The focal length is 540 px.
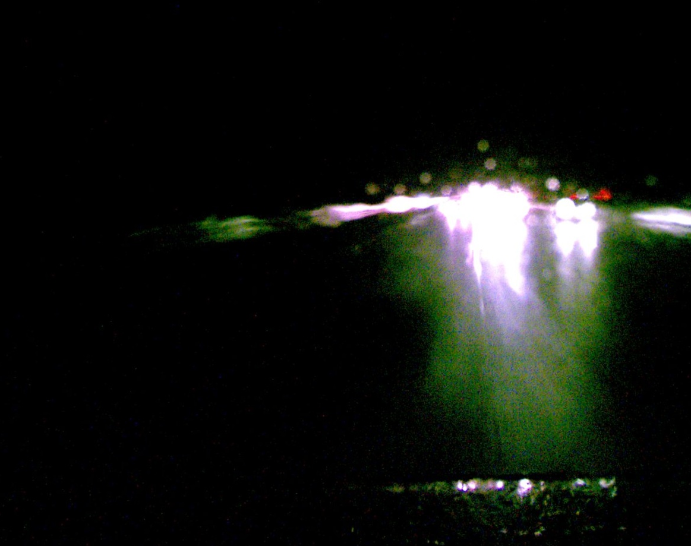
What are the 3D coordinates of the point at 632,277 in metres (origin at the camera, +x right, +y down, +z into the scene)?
(5.52, 0.15, 9.78)

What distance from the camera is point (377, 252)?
16.7 m

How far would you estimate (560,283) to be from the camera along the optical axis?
9.59 m

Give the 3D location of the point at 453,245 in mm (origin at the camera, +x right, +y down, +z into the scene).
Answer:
(3587, -889, 18112)

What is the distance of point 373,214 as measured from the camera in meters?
38.1

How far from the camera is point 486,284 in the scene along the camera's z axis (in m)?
9.87

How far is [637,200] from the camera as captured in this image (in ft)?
92.6

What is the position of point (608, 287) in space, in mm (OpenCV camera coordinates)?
(4532, 314, 8879)

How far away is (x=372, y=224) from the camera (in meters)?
32.6

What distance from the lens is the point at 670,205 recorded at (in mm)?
22973

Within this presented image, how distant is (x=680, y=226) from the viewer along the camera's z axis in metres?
21.0

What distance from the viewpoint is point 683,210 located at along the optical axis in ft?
68.5
